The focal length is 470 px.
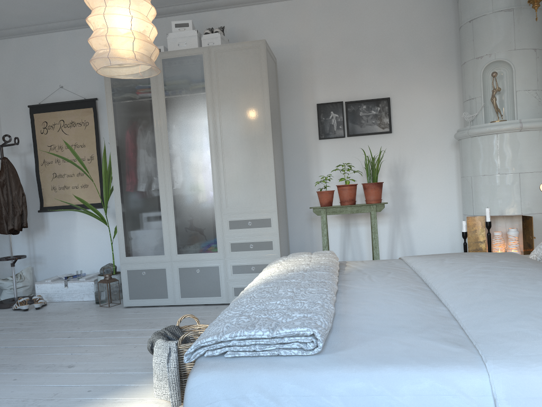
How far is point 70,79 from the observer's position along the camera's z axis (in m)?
4.91

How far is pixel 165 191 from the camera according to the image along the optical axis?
4029mm

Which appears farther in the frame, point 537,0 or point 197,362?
point 537,0

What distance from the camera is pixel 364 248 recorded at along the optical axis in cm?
453

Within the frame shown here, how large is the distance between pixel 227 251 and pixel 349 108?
1785 mm

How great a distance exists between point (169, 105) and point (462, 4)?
441 cm

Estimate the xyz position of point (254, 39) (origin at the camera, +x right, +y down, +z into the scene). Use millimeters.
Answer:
(-157, -1682, 4577)

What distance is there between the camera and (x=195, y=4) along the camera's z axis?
14.9 ft

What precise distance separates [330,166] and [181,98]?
10.4 ft

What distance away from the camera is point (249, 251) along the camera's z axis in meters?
3.95

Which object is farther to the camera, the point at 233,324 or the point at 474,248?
the point at 474,248

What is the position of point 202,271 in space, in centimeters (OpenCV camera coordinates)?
(-59, 51, 403)

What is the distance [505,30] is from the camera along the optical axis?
140 inches

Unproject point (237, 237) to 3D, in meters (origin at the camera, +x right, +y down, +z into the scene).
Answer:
(-0.28, 0.21, 3.95)

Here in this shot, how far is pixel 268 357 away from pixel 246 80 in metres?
3.05

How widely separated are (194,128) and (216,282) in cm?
330

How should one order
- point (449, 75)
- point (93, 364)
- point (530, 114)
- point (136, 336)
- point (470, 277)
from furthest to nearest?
1. point (449, 75)
2. point (530, 114)
3. point (136, 336)
4. point (93, 364)
5. point (470, 277)

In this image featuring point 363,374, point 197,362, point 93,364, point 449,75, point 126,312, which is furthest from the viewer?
point 449,75

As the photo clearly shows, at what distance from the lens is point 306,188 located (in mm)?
4584

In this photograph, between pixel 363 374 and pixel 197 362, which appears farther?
pixel 197 362

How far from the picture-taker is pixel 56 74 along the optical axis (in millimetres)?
4929

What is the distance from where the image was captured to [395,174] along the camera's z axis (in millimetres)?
4438

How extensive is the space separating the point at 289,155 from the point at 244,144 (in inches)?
31.2
